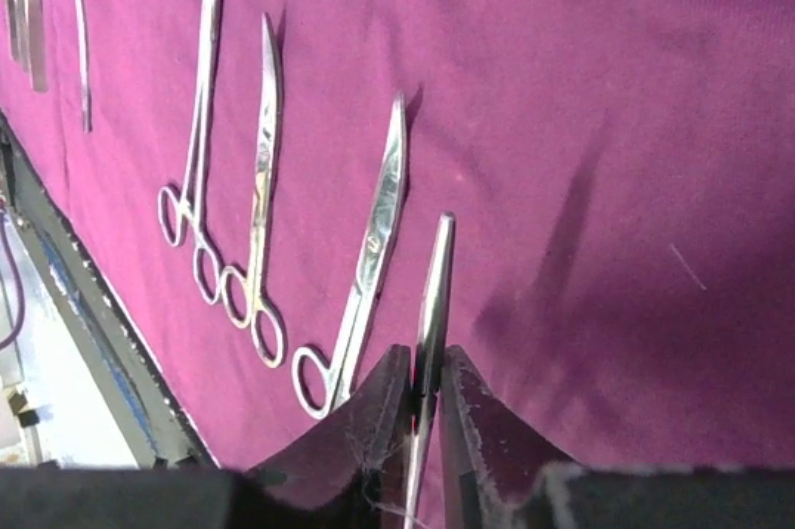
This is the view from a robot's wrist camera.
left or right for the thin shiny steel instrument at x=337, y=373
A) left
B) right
A
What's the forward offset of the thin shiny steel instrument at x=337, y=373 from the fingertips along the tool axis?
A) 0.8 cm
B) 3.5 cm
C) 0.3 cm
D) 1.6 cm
B
